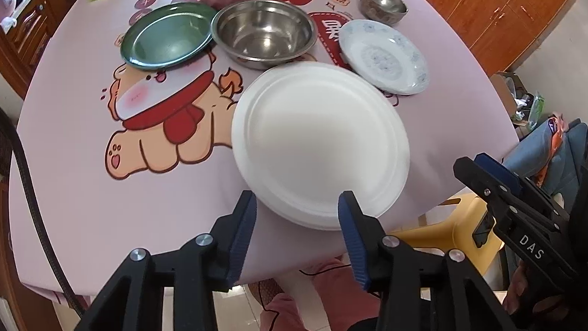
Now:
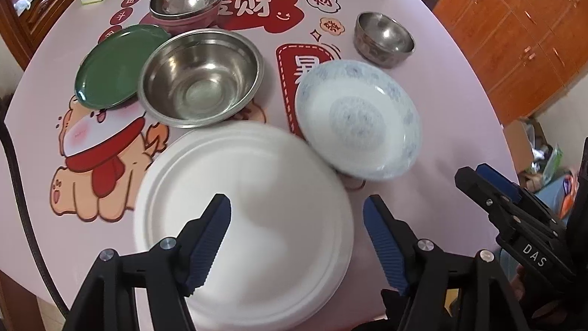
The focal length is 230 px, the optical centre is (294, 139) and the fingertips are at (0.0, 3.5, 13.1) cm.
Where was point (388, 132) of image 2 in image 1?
[403, 67]
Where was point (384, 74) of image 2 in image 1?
[391, 29]
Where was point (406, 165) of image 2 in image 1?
[422, 86]
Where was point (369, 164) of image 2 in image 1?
[397, 87]
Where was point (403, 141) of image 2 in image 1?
[415, 73]
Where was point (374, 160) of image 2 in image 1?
[399, 84]
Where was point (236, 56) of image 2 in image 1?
[284, 18]
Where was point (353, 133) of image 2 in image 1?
[381, 68]
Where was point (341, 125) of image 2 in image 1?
[371, 64]
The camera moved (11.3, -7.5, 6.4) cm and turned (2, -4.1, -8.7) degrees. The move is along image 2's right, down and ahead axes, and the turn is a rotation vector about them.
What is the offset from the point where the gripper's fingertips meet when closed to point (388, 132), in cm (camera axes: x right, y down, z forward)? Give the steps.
Same point in image 1: (403, 67)
Lens distortion: too large to triangulate
Depth by eye ≈ 29.7 cm
Right of the camera ≈ 13.0 cm
Down from the camera ≈ -1.0 cm
Offset = (right, down, depth) - fingertips = (13.0, -1.0, 29.7) - (0.0, 3.5, 13.1) = (13.0, -4.5, 16.6) cm
Between the fingers? no
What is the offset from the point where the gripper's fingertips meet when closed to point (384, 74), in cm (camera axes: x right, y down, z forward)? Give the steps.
Same point in image 1: (391, 29)
Lens distortion: too large to triangulate
Depth by eye ≈ 31.4 cm
Right of the camera ≈ 13.4 cm
Down from the camera ≈ -9.6 cm
Offset = (right, down, depth) - fingertips = (13.4, -9.6, 31.4) - (0.0, 3.5, 13.1) = (13.4, -13.1, 18.3) cm
Between the fingers? no
